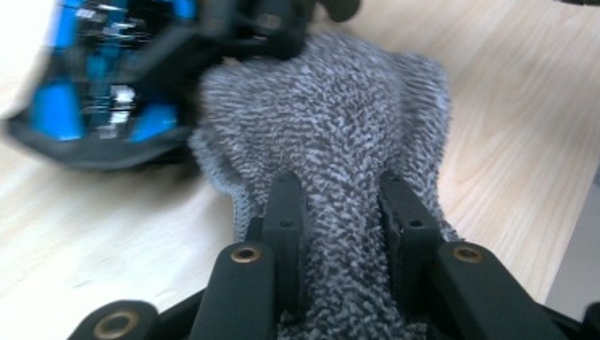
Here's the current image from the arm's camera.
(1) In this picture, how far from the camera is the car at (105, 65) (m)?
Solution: 0.152m
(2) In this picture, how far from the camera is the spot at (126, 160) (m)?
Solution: 0.135m
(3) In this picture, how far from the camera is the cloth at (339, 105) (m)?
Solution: 0.100m
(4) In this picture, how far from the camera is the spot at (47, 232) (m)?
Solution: 0.149m
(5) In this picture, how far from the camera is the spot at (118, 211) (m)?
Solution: 0.159m
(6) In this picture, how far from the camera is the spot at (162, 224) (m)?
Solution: 0.160m
